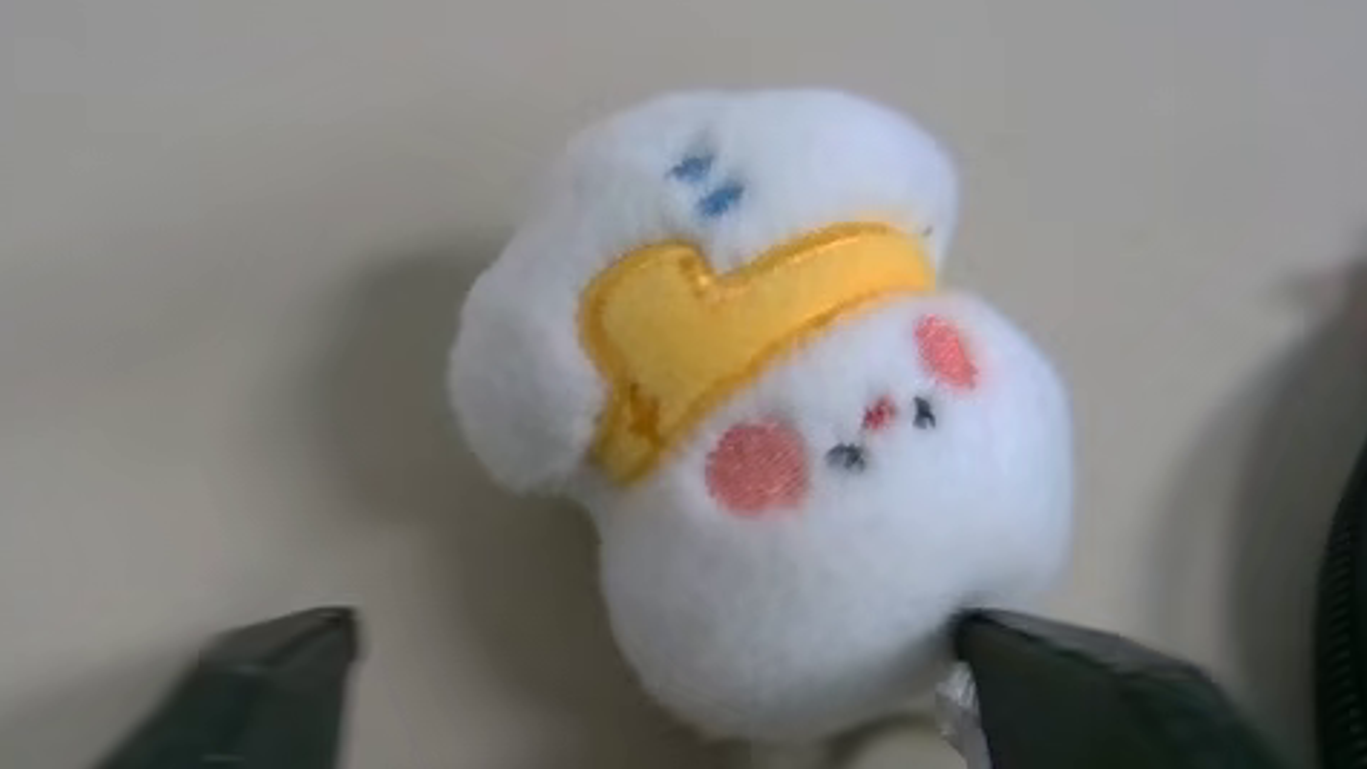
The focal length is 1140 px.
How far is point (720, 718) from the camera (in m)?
0.104
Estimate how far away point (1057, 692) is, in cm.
8.7
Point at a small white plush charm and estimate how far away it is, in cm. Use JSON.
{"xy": [784, 398], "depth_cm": 10.0}
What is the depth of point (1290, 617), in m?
0.138
